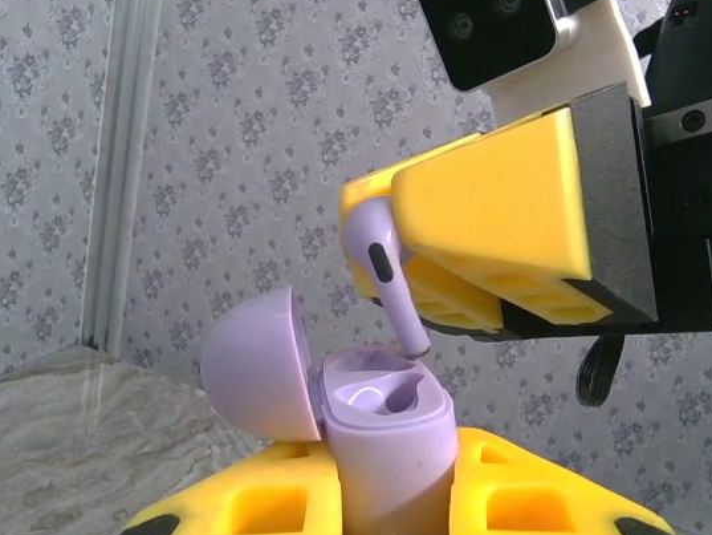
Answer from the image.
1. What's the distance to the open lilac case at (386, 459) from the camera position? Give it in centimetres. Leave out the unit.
8.0
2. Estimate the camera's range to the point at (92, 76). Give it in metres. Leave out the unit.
0.697
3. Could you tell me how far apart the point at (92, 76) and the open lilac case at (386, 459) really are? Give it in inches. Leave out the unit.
30.0
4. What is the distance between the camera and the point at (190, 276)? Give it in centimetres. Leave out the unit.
78.0
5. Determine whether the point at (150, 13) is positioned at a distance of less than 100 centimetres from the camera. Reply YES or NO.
YES
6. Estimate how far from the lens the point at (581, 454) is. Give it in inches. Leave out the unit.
25.9
